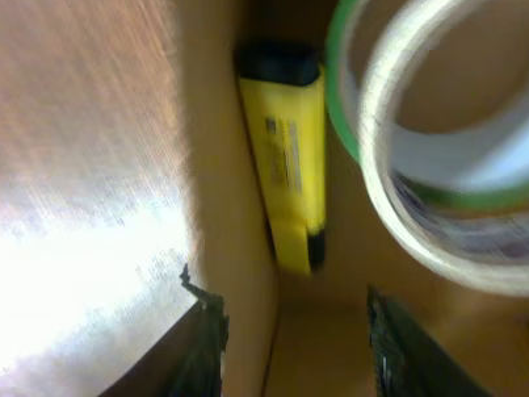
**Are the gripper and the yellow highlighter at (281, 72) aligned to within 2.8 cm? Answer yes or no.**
no

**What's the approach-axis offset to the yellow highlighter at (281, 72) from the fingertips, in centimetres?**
Roughly 6.6 cm.

